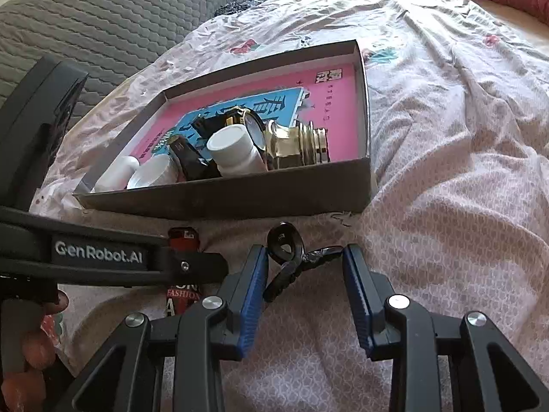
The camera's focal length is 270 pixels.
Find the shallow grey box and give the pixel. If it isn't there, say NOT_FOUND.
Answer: (240, 193)
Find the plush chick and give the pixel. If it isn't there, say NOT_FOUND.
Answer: NOT_FOUND
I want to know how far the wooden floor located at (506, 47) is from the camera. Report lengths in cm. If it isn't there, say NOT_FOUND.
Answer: NOT_FOUND
